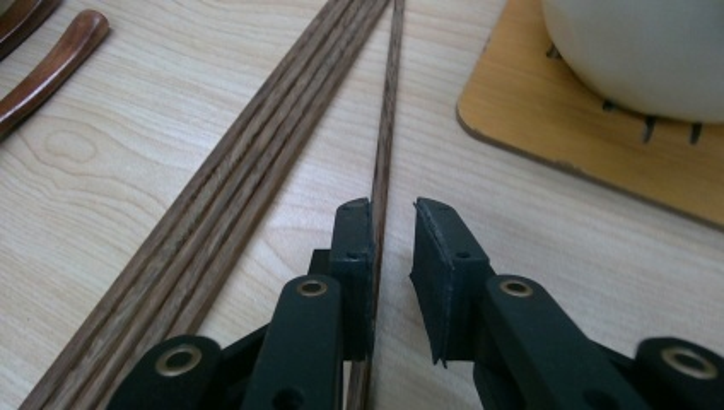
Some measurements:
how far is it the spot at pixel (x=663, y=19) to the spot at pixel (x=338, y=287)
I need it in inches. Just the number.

3.9

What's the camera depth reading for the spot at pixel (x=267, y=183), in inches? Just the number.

5.4

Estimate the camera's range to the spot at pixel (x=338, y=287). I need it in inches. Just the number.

2.7

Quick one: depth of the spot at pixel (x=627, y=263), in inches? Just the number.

4.8

